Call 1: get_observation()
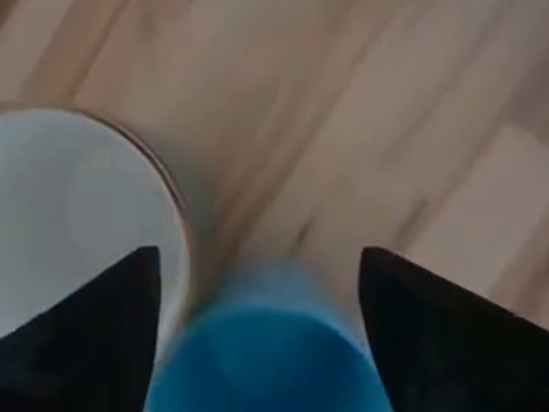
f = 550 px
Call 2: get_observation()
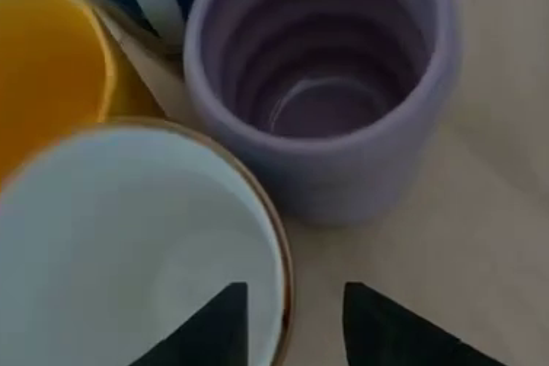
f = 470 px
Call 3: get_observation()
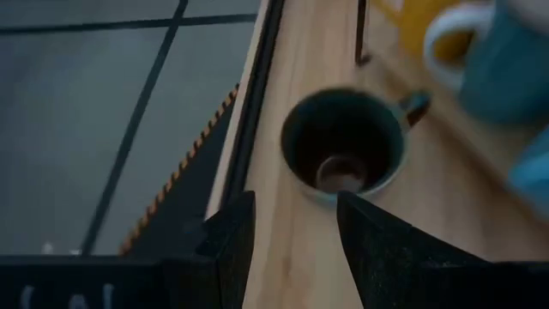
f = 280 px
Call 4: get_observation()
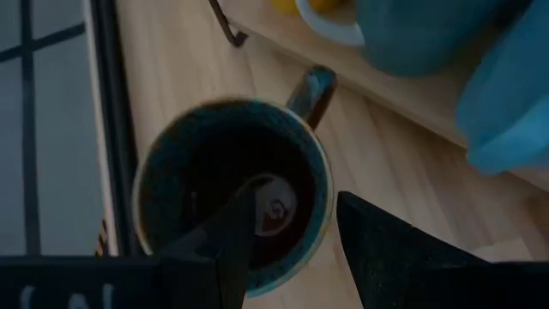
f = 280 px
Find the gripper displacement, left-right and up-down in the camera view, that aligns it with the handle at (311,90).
Roughly 7 mm right and 39 mm up.
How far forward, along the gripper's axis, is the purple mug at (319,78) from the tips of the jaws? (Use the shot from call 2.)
Roughly 141 mm ahead of the tips.
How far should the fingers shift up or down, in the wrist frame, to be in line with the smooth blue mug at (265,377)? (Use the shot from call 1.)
Go 123 mm down.
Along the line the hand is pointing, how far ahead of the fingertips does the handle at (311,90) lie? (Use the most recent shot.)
50 mm along the approach axis.
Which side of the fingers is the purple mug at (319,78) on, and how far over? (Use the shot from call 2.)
18 mm right or so.
